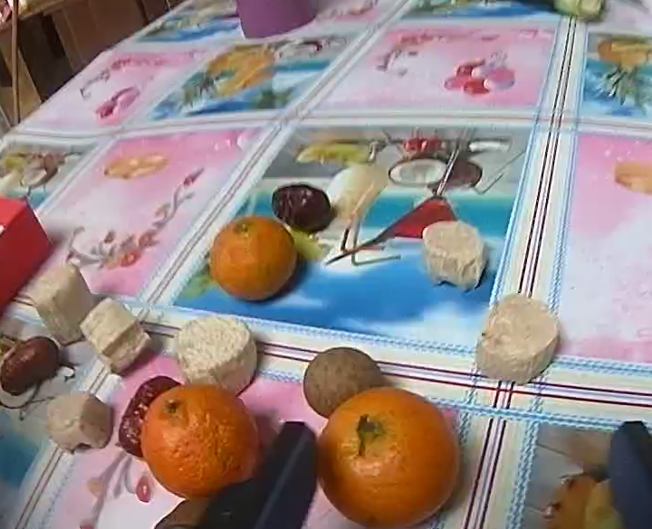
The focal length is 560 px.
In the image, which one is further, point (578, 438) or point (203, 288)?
point (203, 288)

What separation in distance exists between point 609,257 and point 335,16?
36.1 centimetres

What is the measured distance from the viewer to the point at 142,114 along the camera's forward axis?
0.41m

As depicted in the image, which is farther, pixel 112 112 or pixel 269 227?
pixel 112 112

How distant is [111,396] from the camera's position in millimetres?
202

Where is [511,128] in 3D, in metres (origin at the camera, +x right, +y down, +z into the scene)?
(0.087, -0.066, 0.252)

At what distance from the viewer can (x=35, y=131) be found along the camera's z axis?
1.470ft

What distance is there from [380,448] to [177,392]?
6.7 cm

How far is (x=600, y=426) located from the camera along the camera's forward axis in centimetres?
13.6

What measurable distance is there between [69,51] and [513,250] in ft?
6.03

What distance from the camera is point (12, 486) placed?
184 millimetres

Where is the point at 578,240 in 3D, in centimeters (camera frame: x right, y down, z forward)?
(9.1, -0.9, 18.8)

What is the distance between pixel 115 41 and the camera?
4.926 feet

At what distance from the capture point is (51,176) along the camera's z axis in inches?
15.13

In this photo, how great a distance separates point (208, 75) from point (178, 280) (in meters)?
0.24

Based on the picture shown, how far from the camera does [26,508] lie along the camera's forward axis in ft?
0.57

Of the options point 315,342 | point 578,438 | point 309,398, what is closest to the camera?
point 578,438

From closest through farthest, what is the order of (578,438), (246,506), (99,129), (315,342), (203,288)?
(246,506), (578,438), (315,342), (203,288), (99,129)

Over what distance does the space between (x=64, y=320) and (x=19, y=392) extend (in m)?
0.04

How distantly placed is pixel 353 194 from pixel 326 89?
0.12 m

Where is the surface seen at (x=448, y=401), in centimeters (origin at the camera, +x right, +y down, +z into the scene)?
(3.5, 4.1, 15.8)

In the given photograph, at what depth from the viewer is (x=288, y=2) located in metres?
0.43

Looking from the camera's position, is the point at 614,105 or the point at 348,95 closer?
the point at 614,105
